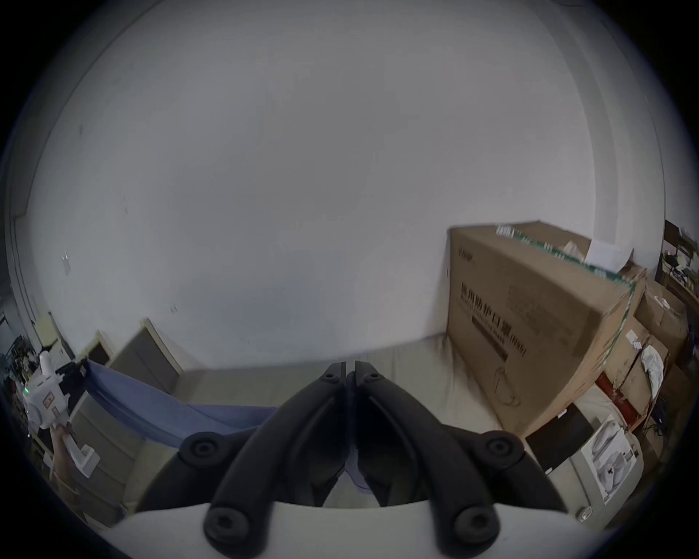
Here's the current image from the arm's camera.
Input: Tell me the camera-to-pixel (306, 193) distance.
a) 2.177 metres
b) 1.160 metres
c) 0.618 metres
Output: c
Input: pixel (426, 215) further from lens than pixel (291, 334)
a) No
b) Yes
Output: a
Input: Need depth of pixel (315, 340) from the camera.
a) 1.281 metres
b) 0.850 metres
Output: b
